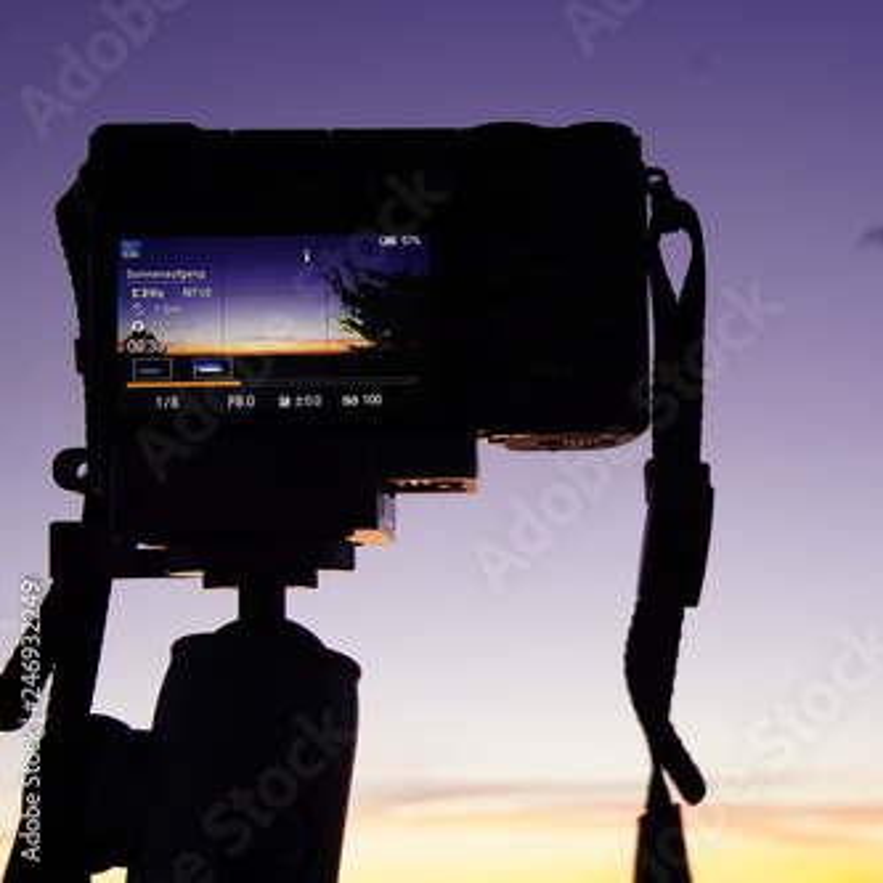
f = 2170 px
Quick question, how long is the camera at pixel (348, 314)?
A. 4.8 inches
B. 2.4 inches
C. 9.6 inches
A.

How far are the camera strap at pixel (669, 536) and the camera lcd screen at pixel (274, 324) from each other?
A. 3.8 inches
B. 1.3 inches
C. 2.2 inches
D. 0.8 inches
A.

